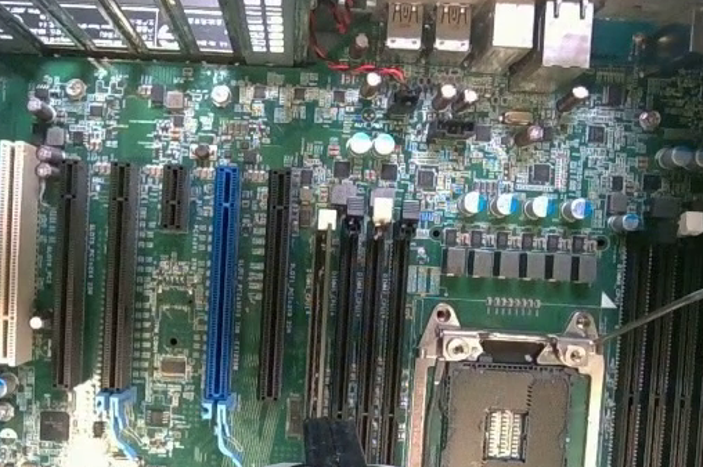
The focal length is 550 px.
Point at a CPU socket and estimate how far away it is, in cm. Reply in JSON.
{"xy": [507, 422], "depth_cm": 21.7}
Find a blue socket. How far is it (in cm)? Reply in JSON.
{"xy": [223, 285], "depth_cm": 21.2}
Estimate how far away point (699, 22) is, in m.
0.193
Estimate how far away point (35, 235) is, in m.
0.214
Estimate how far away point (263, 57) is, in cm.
20.7
